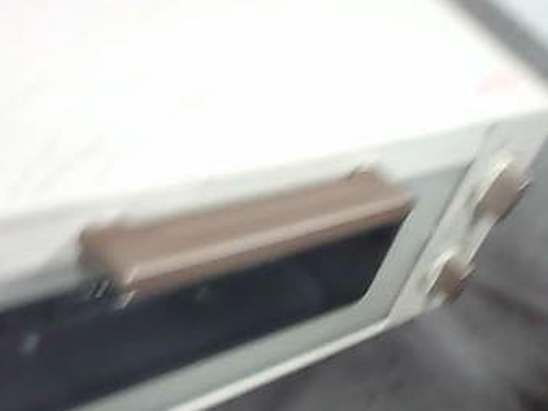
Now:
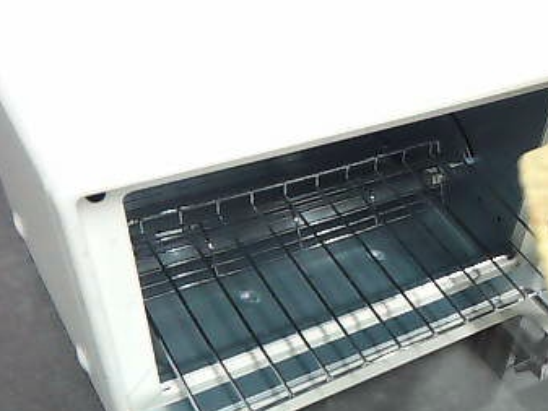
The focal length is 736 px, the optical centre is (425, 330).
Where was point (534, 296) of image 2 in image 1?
hidden
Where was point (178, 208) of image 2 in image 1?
out of view
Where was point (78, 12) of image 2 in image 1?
out of view
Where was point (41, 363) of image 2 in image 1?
out of view
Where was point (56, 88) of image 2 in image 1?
out of view
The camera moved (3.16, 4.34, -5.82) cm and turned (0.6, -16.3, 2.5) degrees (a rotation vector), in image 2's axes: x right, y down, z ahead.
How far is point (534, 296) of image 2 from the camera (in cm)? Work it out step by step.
Same point in image 1: hidden, so can't triangulate
Depth by eye ≈ 53.1 cm
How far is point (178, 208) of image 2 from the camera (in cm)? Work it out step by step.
Same point in image 1: out of view, so can't triangulate
Depth by eye ≈ 50.7 cm
